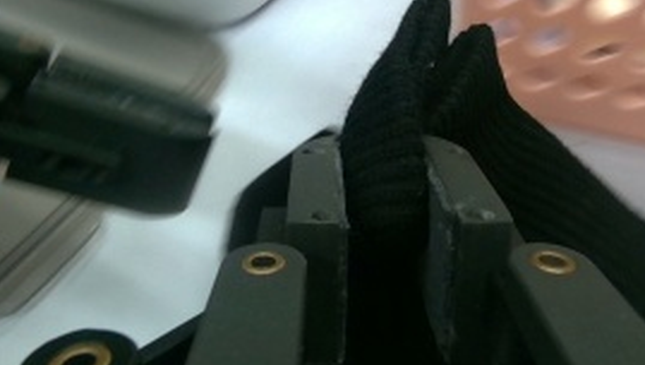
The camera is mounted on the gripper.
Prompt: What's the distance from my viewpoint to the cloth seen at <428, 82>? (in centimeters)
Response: I'd estimate 9.8 centimeters.

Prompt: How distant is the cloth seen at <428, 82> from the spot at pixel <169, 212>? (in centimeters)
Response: Roughly 6.5 centimeters.

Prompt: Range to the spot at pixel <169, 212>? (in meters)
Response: The depth is 0.121 meters.

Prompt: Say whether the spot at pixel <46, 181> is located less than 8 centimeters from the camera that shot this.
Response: No.

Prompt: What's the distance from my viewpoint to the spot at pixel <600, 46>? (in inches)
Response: I'd say 5.9 inches.

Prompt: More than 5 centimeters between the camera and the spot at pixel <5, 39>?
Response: Yes.

